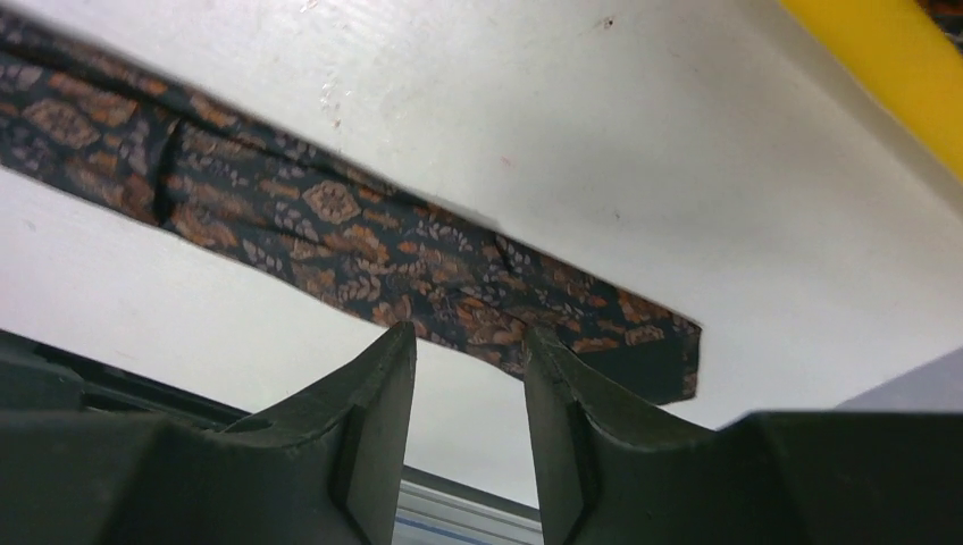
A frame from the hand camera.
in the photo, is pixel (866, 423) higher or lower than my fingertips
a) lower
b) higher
a

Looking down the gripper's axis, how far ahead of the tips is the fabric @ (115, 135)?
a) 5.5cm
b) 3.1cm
a

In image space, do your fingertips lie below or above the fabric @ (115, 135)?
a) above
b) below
b

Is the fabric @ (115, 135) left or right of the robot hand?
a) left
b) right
a

